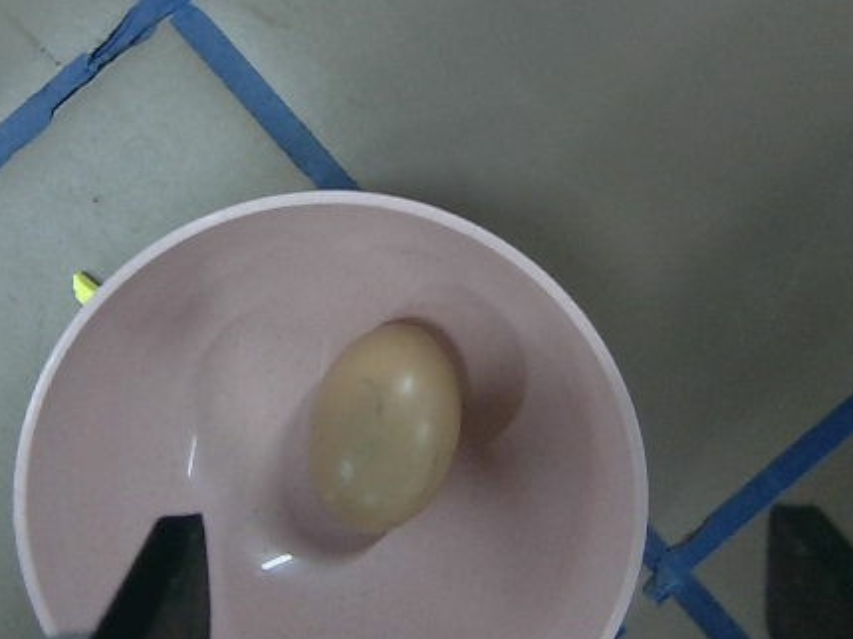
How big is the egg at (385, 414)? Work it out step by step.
Physical size: about 5.4 cm
Edges: (385, 326), (385, 530)
Size in the image = 530 - 326 = 204 px
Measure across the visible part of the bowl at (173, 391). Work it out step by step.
Physical size: about 14.4 cm
Edges: (22, 434), (637, 434)
Size in the image = 637 - 22 = 615 px
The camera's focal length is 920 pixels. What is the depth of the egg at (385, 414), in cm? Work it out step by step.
Distance = focal length * physical size / size in the image = 920 * 5.4 / 204 = 24.4 cm
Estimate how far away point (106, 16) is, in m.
0.275
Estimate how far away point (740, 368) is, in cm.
28.5
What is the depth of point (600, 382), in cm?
22.0
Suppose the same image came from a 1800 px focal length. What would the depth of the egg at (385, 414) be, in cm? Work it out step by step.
Distance = focal length * physical size / size in the image = 1800 * 5.4 / 204 = 47.6 cm
